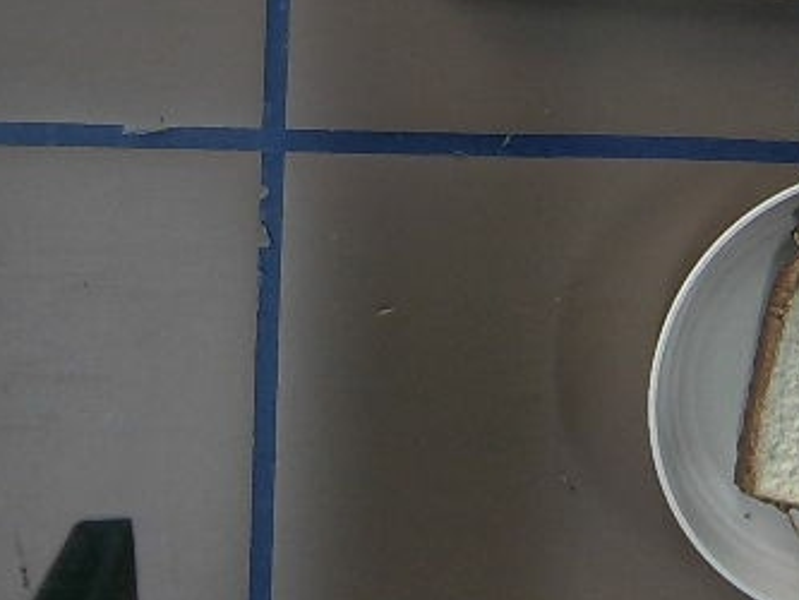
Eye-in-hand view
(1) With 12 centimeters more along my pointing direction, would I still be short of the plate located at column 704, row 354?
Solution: Yes.
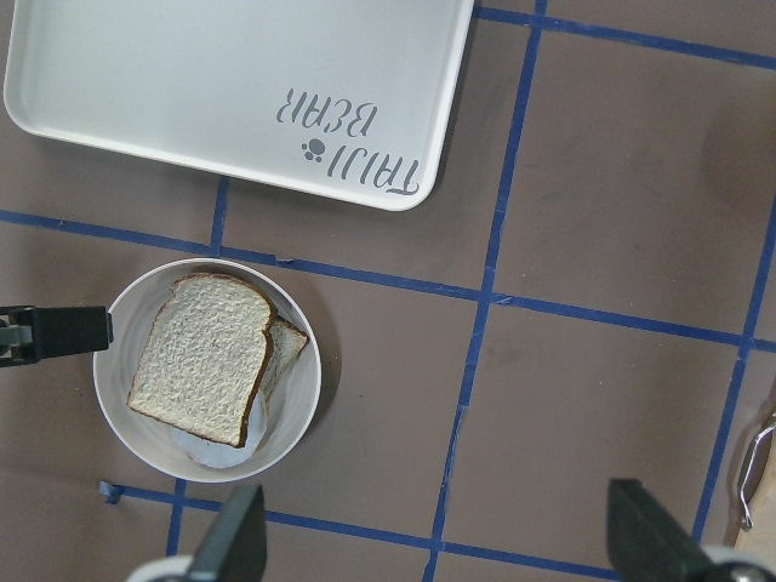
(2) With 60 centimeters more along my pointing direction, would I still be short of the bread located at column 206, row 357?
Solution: No.
